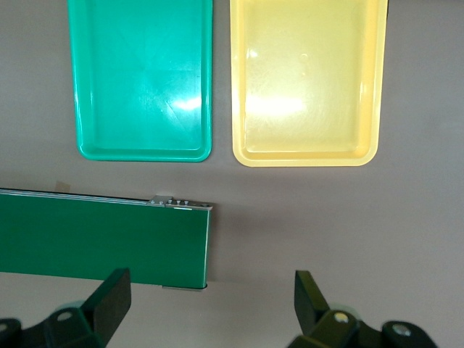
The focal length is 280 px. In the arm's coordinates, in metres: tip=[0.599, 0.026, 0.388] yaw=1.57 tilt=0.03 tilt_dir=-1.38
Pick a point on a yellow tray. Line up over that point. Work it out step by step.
Yellow tray: pixel (307, 80)
Going straight down, the gripper lands at: (232, 181)
Offset right in the image ≈ 0.142 m
Offset up in the image ≈ 0.190 m
Image right, in the arm's axes = (cos(yaw), sin(yaw)) = (cos(1.57), sin(1.57)) = (0.001, 1.000)
Image up, in the arm's axes = (-sin(yaw), cos(yaw)) = (-1.000, 0.001)
Move = offset right × image right + offset up × image up = 0.142 × (0.001, 1.000) + 0.190 × (-1.000, 0.001) = (-0.190, 0.142) m
Goal = tip + move = (0.599, 0.026) + (-0.190, 0.142) = (0.409, 0.168) m
Distance to move = √((-0.190)² + 0.142²) = 0.237 m
Lined up to begin with (within 0.02 m)? 0.237 ≥ 0.02, so no
